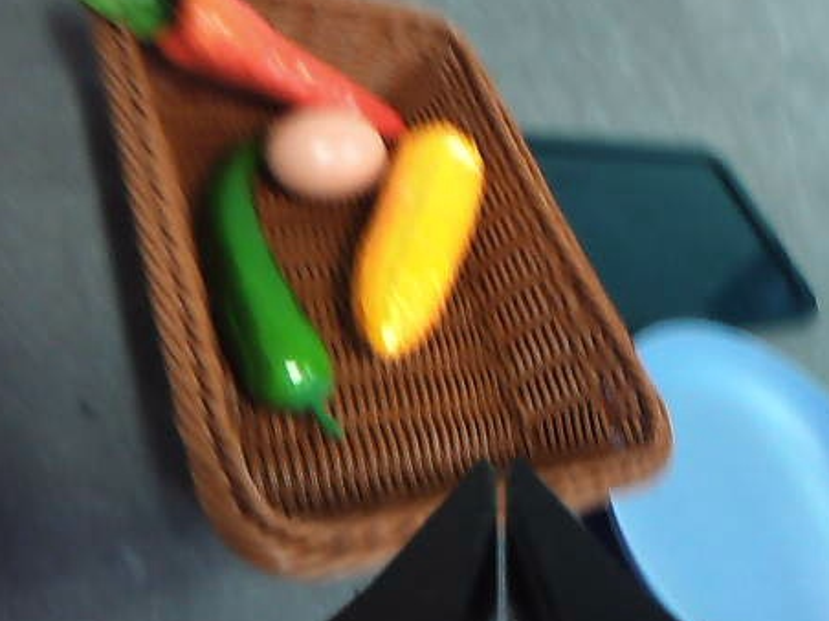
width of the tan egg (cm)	5.6
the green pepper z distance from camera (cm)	31.5
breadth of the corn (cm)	4.5
